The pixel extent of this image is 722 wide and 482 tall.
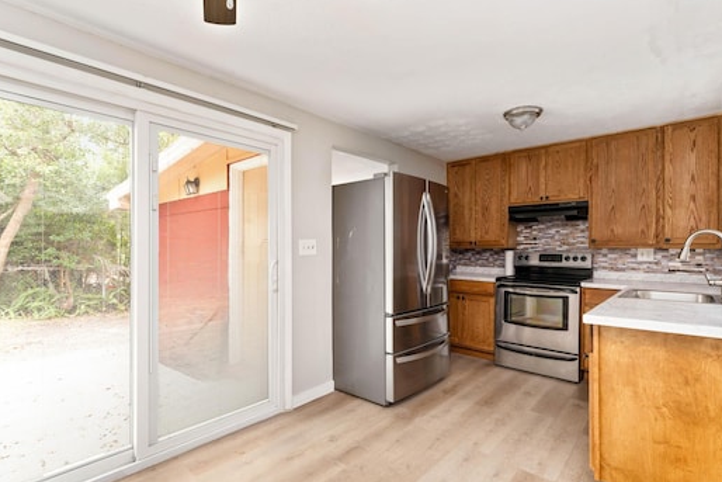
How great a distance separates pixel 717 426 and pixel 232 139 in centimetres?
292

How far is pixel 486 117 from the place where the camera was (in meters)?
3.12

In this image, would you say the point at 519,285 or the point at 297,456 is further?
the point at 519,285

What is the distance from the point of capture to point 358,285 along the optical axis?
3.13 meters

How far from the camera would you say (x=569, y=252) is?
393 cm

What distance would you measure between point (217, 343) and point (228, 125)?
55.8 inches

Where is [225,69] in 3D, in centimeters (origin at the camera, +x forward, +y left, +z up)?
(231, 81, 103)

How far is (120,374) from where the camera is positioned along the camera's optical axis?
2.09 metres

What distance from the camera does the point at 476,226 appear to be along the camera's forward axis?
174 inches

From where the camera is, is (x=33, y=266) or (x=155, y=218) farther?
(x=155, y=218)

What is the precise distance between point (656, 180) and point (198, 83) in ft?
12.3

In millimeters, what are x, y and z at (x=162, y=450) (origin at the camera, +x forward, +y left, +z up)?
(2184, 1135, -1199)

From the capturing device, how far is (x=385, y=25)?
5.96 ft

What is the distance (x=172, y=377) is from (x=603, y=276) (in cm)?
391

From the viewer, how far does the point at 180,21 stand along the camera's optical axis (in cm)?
182

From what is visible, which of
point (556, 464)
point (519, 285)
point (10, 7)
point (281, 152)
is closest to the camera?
point (10, 7)

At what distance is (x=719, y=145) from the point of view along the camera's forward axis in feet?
9.82

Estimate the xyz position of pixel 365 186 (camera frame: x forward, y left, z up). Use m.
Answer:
(3.10, -0.04, 0.45)

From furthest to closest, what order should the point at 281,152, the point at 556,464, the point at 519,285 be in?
the point at 519,285, the point at 281,152, the point at 556,464

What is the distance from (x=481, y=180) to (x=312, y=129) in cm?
223

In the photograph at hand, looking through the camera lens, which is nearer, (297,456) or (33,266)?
(33,266)

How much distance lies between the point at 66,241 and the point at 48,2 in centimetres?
108

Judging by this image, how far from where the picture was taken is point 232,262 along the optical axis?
2568mm
